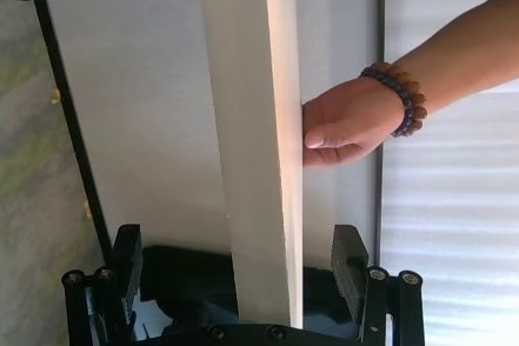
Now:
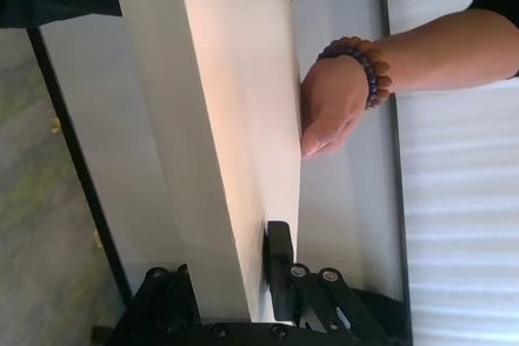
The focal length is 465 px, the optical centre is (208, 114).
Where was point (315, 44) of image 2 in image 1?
[312, 37]
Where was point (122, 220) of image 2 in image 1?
[113, 193]
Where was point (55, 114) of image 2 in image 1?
[56, 86]
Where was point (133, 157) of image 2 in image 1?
[129, 132]
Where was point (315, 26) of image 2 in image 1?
[314, 20]
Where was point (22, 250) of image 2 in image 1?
[19, 214]
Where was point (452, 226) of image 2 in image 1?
[424, 218]
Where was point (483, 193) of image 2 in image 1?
[455, 189]
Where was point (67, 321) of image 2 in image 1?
[56, 285]
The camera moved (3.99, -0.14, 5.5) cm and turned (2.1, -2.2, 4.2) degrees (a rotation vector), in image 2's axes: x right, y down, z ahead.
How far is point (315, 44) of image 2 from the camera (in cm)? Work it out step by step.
In image 1: (312, 37)
Lens distortion: small
With the camera's turn undone = (312, 37) rotated by (-2.1, 2.2, -4.2) degrees = (325, 46)
Shift in x = 325 - 315 = 10 px
Pixels from centre = 325 - 208 = 117 px
Depth = (focal length * move right - pixels from centre * move ahead) / shift = (465 * 3.99 - 117 * 5.5) / 10 = (1855.35 - 643.5) / 10 = 1211.85 / 10 = 121.2 cm
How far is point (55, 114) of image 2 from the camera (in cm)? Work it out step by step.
In image 1: (56, 86)
Lens distortion: small
With the camera's turn undone = (56, 86) rotated by (-2.1, 2.2, -4.2) degrees = (75, 114)
Shift in x = 75 - 55 = 20 px
Pixels from centre = 75 - 208 = -133 px
Depth = (focal length * move right - pixels from centre * move ahead) / shift = (465 * 3.99 - (-133) * 5.5) / 20 = (1855.35 - (-731.5)) / 20 = 2586.85 / 20 = 129.3 cm
